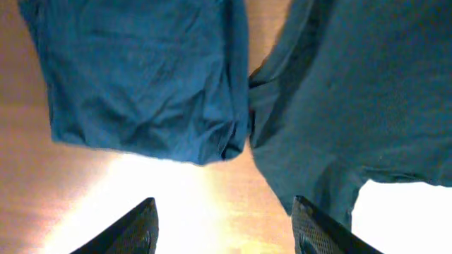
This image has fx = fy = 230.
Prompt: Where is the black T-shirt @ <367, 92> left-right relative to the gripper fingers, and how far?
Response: Right 17.8 centimeters

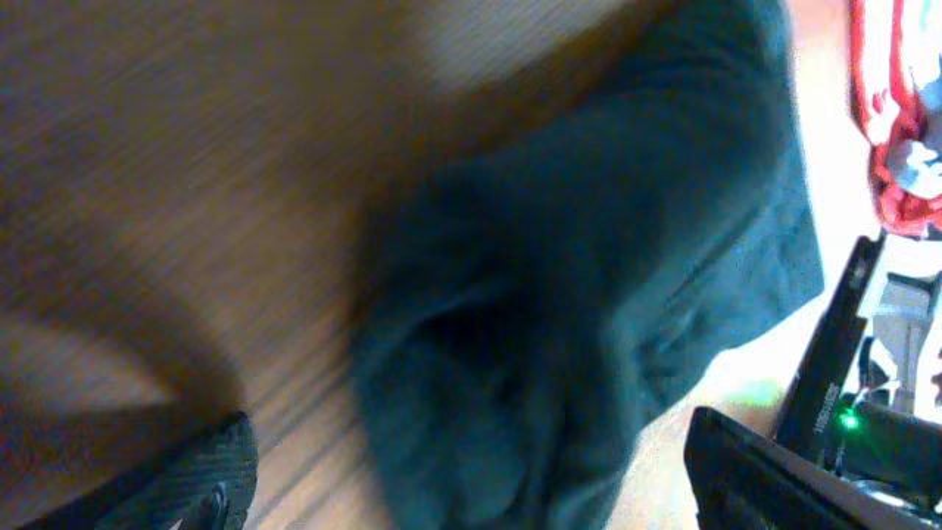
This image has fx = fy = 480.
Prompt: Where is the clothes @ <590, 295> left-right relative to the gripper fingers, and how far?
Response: Right 3.0 centimeters

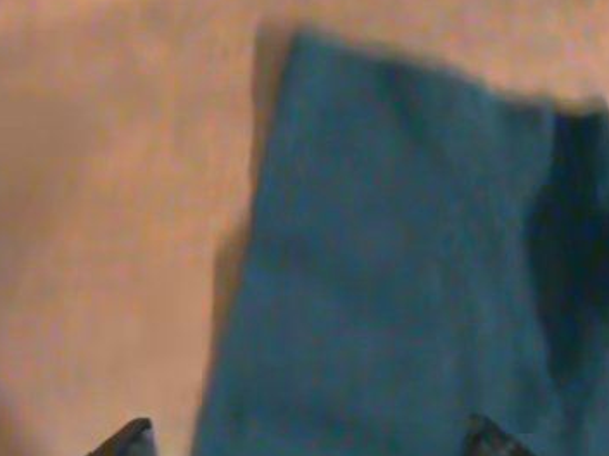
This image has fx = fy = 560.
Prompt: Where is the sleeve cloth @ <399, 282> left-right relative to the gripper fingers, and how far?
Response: Right 3.0 centimeters

